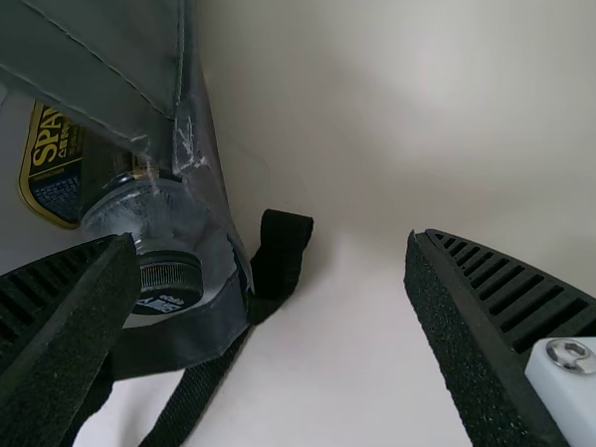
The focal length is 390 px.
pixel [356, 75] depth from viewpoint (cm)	21.4
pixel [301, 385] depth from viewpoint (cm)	17.9
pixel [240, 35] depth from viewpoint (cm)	27.5
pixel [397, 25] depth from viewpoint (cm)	21.0
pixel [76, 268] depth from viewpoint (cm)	9.4
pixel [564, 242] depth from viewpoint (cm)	14.4
